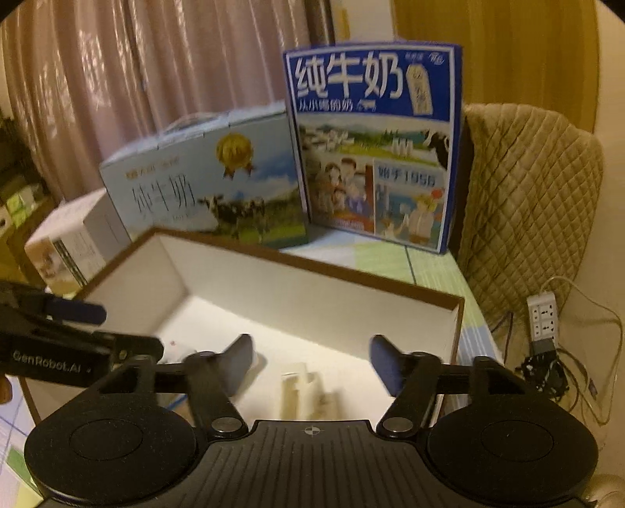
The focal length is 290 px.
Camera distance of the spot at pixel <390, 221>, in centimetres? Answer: ~39.4 centimetres.
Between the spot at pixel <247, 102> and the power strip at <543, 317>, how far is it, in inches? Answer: ~48.4 inches.
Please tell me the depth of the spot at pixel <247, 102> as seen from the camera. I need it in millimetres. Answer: ~1022 millimetres.
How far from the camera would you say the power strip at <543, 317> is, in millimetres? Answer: ~512 millimetres.
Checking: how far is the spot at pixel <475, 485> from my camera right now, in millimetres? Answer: ~35 millimetres.
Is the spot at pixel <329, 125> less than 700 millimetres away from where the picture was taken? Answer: Yep.
